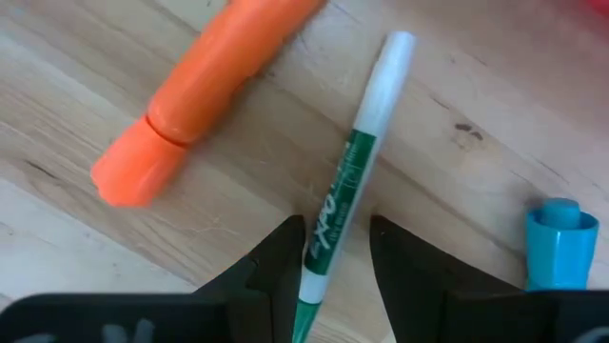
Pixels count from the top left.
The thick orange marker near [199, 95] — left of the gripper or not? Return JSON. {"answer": true}
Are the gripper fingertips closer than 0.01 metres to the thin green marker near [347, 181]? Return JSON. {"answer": false}
